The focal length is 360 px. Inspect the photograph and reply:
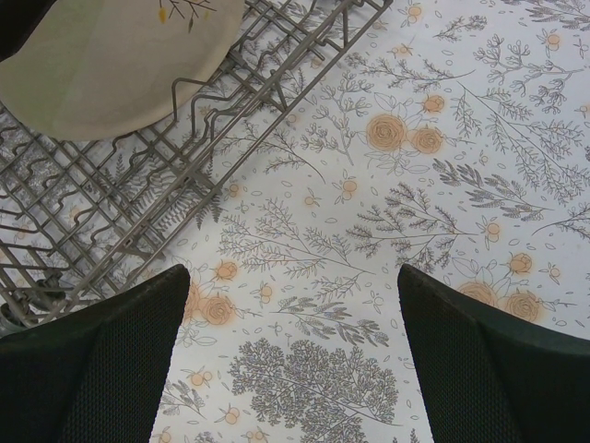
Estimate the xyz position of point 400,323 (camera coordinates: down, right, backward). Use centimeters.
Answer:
(8.9, 9.6, -33.0)

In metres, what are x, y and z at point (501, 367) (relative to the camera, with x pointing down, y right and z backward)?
(0.029, 0.042, -0.073)

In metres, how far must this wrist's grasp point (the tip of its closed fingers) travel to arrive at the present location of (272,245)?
0.208

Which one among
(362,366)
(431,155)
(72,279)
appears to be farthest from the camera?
(72,279)

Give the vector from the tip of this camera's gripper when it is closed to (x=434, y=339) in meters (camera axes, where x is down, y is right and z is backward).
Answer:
(0.015, 0.043, 0.041)

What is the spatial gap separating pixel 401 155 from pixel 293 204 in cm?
11.6

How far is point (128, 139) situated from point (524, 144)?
1.323ft

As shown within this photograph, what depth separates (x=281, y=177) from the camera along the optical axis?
366mm

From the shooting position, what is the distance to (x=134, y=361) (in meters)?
0.099

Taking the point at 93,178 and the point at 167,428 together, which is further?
the point at 93,178

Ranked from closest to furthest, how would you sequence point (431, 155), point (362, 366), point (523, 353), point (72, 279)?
point (523, 353) → point (362, 366) → point (431, 155) → point (72, 279)

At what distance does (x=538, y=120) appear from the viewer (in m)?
0.345

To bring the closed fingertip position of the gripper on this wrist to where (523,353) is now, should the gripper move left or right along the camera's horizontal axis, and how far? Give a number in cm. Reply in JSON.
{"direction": "right", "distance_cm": 4.3}

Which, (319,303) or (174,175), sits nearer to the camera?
(319,303)

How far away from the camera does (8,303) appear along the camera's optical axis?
0.915 ft

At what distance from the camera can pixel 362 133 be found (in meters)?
0.364

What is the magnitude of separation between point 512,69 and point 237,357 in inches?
15.33

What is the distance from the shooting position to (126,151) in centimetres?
39.0

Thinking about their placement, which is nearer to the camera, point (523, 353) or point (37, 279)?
point (523, 353)

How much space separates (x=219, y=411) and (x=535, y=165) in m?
0.376

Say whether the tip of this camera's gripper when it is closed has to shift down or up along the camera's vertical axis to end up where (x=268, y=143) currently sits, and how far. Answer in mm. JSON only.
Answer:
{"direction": "up", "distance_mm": 104}

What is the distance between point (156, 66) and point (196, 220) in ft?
0.505

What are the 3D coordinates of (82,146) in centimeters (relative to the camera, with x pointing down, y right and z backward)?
(-8.8, -23.6, -39.7)

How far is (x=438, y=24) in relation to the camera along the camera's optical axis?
0.373 meters

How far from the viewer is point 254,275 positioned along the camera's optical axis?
0.353 metres

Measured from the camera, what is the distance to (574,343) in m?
0.072

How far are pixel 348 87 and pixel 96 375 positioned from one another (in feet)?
1.170
